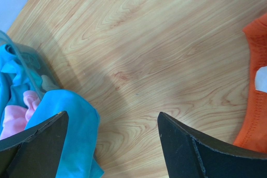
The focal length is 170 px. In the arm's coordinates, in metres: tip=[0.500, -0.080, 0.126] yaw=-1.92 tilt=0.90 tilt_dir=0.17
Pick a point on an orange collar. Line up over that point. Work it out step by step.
Orange collar: pixel (261, 109)
Where the gripper would land: (153, 100)
Gap right in the picture ≈ 0.120 m
Gap up in the picture ≈ 0.001 m
Picture right, in the arm's axes = (cos(yaw), sin(yaw)) = (cos(-1.92), sin(-1.92)) = (-0.342, -0.940)
Picture up, in the arm's axes = (-sin(yaw), cos(yaw)) = (0.940, -0.342)
Move = gap right × picture right + gap up × picture up = 0.120 × (-0.342, -0.940) + 0.001 × (0.940, -0.342) = (-0.040, -0.113) m
New position = tip + move = (0.500, -0.080) + (-0.040, -0.113) = (0.460, -0.193) m
Distance to move = √((-0.040)² + (-0.113)²) = 0.120 m
Lined up before moving (within 0.02 m)? 0.120 ≥ 0.02, so no
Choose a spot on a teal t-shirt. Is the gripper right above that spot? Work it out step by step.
Teal t-shirt: pixel (73, 128)
Where the gripper would land: (153, 100)
Gap right in the picture ≈ -0.057 m
Gap up in the picture ≈ -0.024 m
Picture right, in the arm's axes = (cos(yaw), sin(yaw)) = (cos(-1.92), sin(-1.92)) = (-0.342, -0.940)
Picture up, in the arm's axes = (-sin(yaw), cos(yaw)) = (0.940, -0.342)
Move = gap right × picture right + gap up × picture up = -0.057 × (-0.342, -0.940) + (-0.024) × (0.940, -0.342) = (-0.003, 0.062) m
New position = tip + move = (0.500, -0.080) + (-0.003, 0.062) = (0.497, -0.018) m
Distance to move = √((-0.003)² + 0.062²) = 0.062 m
Lined up (within 0.02 m)? 0.062 ≥ 0.02, so no
